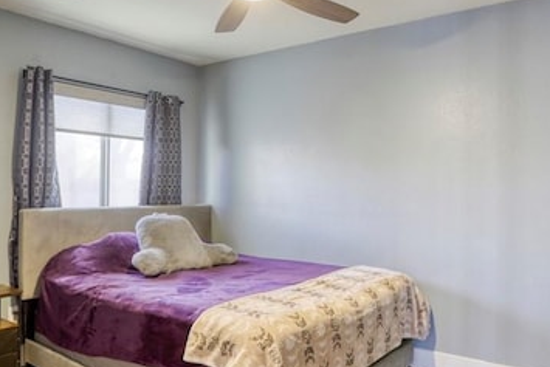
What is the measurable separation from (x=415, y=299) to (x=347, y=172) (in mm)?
1174

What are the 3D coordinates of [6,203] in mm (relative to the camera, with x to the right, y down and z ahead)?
(-1910, 148, 3567)

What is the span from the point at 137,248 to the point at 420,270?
2160mm

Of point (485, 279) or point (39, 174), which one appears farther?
point (39, 174)

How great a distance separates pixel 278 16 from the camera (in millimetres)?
3403

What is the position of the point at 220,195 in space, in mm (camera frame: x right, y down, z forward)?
(-526, 128, 4747)

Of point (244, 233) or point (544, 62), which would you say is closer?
point (544, 62)

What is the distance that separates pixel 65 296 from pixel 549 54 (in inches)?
138

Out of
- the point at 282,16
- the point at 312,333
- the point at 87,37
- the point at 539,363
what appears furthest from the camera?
the point at 87,37

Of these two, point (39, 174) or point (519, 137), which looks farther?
point (39, 174)

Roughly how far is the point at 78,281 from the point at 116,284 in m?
0.35

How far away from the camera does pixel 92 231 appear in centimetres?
385

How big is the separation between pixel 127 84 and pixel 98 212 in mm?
1219

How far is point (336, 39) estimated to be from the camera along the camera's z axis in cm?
381

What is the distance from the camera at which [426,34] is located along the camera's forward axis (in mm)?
3270

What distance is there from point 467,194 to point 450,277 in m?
0.62

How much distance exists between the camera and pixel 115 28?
12.8 feet

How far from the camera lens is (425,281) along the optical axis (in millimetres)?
3261

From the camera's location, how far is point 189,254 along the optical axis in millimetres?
3540

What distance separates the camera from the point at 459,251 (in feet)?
10.2

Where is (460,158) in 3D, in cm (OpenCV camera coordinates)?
(133, -18, 310)

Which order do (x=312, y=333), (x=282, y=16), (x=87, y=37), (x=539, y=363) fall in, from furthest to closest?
(x=87, y=37)
(x=282, y=16)
(x=539, y=363)
(x=312, y=333)

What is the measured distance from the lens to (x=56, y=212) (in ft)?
12.0
